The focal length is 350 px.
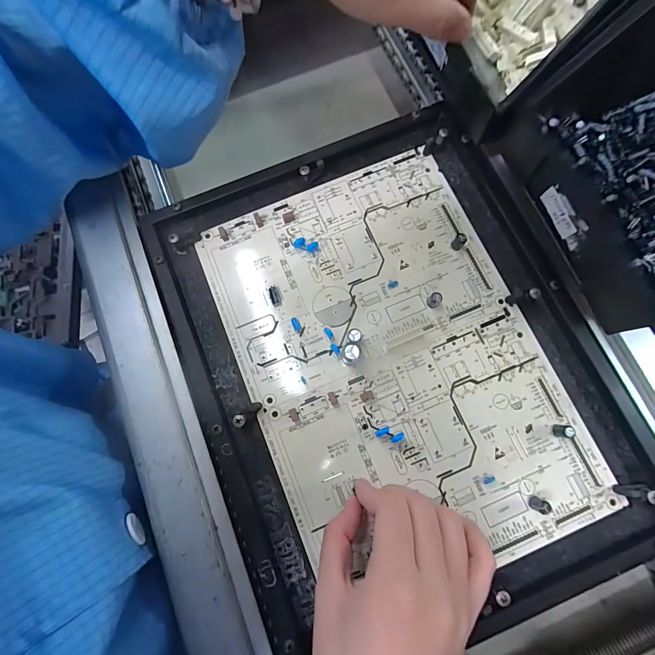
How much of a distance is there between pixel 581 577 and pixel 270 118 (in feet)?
1.68

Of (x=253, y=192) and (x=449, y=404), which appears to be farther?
(x=253, y=192)

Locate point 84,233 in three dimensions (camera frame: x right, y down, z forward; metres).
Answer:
(-0.181, -0.070, 0.258)

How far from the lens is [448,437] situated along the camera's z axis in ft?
0.76

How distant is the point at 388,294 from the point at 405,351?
43mm

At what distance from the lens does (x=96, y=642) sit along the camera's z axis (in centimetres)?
15.9

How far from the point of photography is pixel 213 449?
0.778 ft

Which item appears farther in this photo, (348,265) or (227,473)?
(348,265)

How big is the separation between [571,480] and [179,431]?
25.6 cm

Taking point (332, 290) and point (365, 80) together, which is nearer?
point (332, 290)

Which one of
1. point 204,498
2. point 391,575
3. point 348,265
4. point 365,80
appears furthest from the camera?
point 365,80

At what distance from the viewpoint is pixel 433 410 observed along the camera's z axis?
0.23 metres

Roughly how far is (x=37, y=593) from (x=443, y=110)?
389 millimetres

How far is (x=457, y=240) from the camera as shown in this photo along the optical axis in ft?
0.82

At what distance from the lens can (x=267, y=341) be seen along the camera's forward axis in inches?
9.76

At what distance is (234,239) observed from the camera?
26.6 cm

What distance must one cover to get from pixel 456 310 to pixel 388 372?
0.07 m

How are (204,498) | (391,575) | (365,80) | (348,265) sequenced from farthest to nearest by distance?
(365,80), (348,265), (204,498), (391,575)

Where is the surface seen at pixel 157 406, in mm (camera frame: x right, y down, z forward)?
(-113, 52, 231)

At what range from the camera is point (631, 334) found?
240mm

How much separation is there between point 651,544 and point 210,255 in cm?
34.1

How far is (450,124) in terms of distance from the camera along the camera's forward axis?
273 mm

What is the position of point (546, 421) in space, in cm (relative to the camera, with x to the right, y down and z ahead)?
(14.6, 6.3, 23.1)
